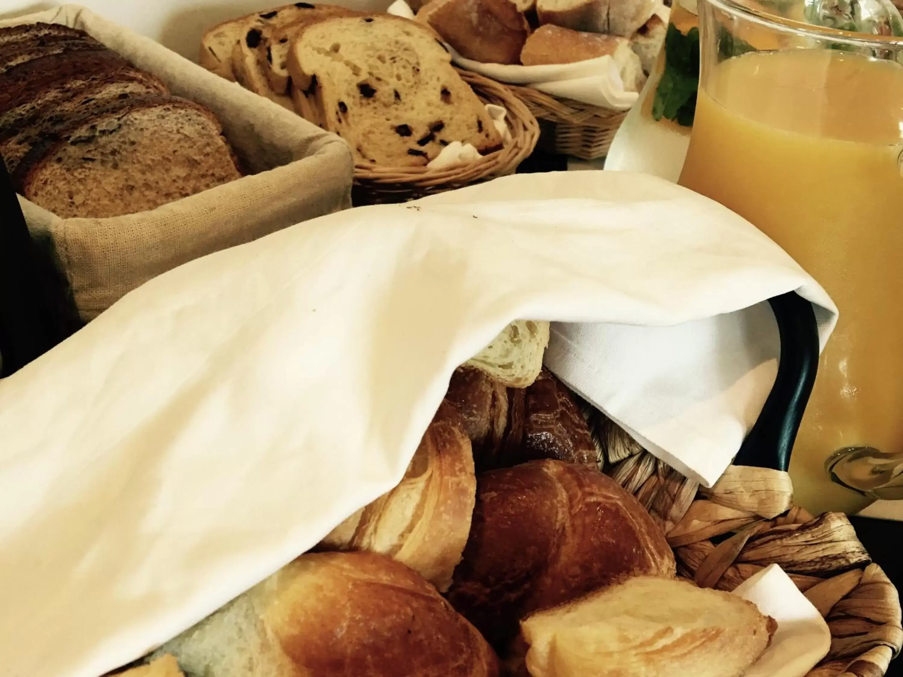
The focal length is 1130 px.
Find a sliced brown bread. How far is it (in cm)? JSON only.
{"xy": [128, 159], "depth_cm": 56.6}
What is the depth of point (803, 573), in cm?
42.1
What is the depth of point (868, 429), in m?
0.47
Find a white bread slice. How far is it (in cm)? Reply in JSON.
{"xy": [388, 89], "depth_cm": 71.6}
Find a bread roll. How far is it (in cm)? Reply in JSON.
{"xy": [549, 543], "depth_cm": 41.7}
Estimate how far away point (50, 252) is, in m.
0.47
